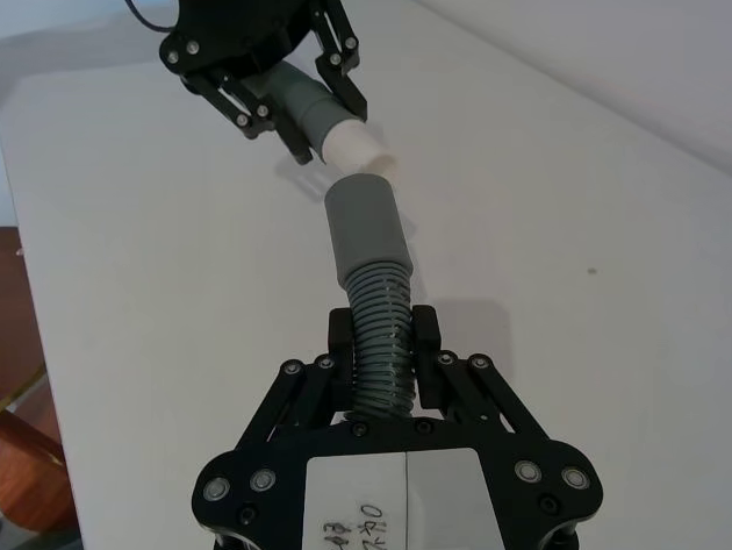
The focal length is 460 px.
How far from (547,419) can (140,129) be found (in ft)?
1.445

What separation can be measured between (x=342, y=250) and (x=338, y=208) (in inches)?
0.71

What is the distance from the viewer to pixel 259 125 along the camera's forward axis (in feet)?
0.772

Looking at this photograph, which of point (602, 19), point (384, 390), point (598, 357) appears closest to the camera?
point (384, 390)

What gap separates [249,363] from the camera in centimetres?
28.9

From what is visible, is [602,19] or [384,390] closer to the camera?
[384,390]

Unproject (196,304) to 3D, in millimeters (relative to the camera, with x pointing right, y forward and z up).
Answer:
(-119, 321, -20)

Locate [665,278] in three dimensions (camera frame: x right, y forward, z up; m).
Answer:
(0.206, 0.311, -0.002)

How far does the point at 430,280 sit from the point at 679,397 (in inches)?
6.37

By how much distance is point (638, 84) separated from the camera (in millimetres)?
407

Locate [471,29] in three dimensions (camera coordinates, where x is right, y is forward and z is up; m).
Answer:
(0.122, 0.528, 0.286)

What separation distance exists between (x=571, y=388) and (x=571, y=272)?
0.309 ft

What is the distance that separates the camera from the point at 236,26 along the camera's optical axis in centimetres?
22.0

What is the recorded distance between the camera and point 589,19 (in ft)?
1.349

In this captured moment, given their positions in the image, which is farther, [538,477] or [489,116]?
[489,116]

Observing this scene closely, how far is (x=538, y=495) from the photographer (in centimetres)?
9.9

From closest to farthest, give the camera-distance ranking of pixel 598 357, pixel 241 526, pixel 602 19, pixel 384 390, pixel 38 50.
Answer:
pixel 241 526, pixel 384 390, pixel 598 357, pixel 602 19, pixel 38 50

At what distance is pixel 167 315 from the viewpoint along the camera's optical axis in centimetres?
31.6

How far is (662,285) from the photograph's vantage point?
1.008ft

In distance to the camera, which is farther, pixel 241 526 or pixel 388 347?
pixel 388 347

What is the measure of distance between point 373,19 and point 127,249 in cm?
41.3

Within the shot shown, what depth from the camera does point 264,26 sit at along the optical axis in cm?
22.0

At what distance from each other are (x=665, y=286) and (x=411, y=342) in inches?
9.30
